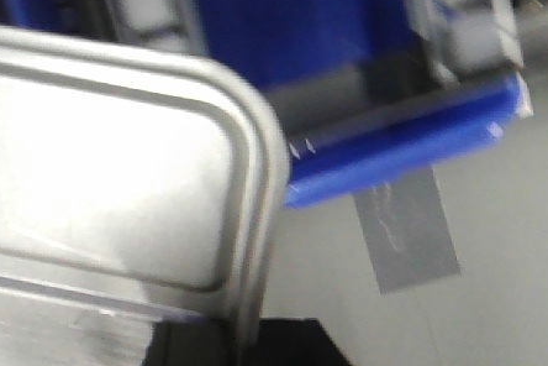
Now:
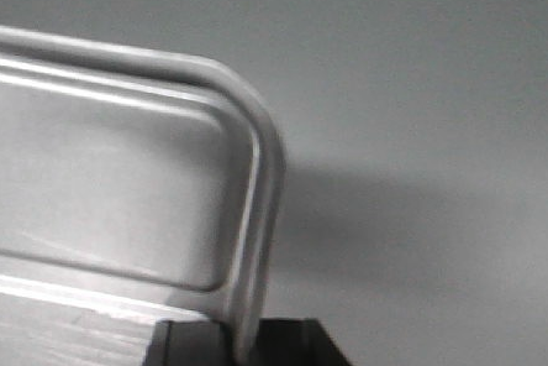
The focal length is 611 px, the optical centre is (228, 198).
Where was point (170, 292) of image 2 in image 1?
[169, 292]
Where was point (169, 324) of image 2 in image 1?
[169, 325]
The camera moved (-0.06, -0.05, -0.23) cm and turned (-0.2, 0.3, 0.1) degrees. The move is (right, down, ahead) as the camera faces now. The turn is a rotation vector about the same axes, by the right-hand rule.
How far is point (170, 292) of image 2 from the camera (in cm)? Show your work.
In image 1: (169, 292)
Lens distortion: small
Corrected for the turn = (169, 292) rotated by (0.2, -0.3, -0.1) degrees = (166, 290)
Parallax in x = 166 − 170 = -4 px, too small to triangulate
Depth ≈ 15.2 cm
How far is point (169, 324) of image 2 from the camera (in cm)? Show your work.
In image 1: (169, 325)
Lens distortion: small
Corrected for the turn = (169, 325) rotated by (0.2, -0.3, -0.1) degrees = (166, 323)
Parallax in x = 166 − 169 = -3 px, too small to triangulate
Depth ≈ 11.1 cm
